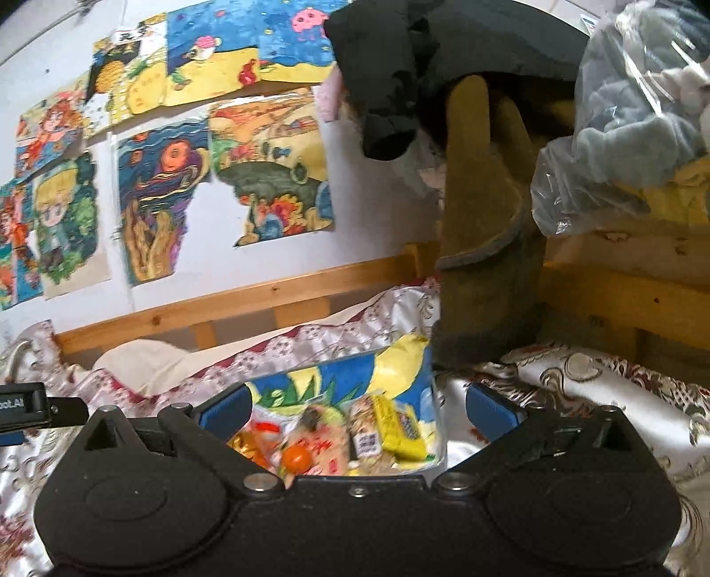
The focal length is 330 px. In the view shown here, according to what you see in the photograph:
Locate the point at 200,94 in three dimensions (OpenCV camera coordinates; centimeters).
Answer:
(-38.4, -51.1, 61.4)

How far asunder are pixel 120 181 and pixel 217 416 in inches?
32.26

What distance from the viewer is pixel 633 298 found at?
0.871 feet

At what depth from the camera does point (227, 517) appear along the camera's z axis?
45 millimetres

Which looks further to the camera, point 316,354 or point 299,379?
point 316,354

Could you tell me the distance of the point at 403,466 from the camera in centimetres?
29.3

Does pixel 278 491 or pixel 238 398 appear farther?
pixel 238 398

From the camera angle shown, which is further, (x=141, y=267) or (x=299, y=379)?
(x=141, y=267)

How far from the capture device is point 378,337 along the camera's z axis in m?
0.576

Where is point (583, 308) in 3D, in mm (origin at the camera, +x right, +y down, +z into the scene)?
(276, 2, 343)

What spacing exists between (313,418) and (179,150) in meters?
0.672

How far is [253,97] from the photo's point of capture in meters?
0.654

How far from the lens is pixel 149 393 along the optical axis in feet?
1.852

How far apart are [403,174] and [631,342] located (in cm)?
47.1

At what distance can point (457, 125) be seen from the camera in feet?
1.080

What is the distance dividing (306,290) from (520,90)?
1.816 feet

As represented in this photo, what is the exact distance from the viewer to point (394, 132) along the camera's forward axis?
372 mm

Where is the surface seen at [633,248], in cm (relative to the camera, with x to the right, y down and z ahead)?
(30.3, -6.4, 27.2)

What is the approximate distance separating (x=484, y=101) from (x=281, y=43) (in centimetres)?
64.1

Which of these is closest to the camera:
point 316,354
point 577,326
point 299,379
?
point 577,326

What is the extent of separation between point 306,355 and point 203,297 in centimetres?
27.1

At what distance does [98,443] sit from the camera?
0.063 metres

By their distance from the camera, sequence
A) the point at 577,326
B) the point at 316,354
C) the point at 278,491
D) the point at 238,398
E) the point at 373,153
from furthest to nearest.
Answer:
the point at 316,354
the point at 373,153
the point at 577,326
the point at 238,398
the point at 278,491
